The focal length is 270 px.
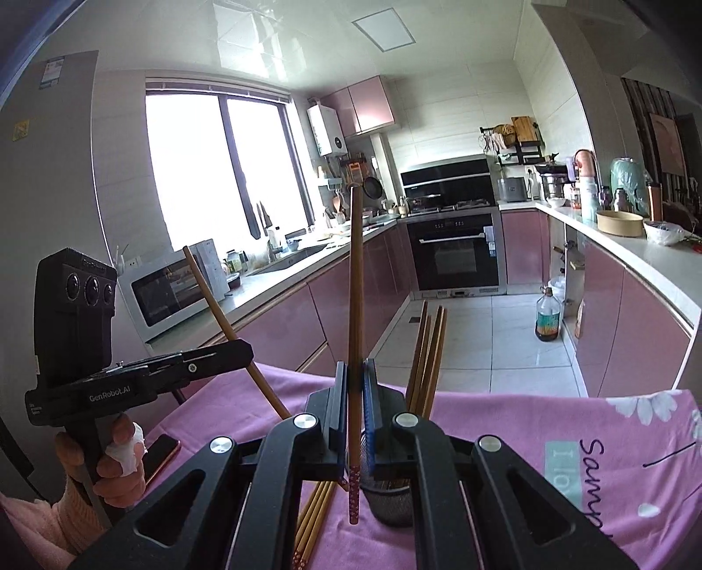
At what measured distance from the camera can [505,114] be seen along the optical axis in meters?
1.782

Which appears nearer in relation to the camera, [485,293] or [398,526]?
[398,526]

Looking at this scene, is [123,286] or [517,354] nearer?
[123,286]

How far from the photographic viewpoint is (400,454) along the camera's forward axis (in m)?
0.066

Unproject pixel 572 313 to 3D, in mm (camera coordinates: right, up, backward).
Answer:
(1353, -63, -1246)

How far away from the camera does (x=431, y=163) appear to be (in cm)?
226.0

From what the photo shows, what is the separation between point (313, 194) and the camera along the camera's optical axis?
7.382 feet

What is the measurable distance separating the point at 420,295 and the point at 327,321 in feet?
4.518

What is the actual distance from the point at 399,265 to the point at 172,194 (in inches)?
71.56

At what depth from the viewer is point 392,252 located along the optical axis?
2.122 metres

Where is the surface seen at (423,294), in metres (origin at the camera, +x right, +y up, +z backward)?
(0.650, 0.075, -2.430)

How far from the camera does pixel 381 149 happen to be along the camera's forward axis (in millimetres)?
2430

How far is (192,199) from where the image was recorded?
1313 mm

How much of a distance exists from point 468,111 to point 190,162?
7.982 ft

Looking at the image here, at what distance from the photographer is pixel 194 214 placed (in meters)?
1.335

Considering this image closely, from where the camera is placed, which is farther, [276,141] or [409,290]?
[409,290]

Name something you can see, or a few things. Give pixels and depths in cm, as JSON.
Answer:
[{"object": "pink cloth", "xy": [505, 430], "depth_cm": 27.2}, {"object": "cup", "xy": [391, 504], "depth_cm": 18.5}]

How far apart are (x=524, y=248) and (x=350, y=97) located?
2163mm
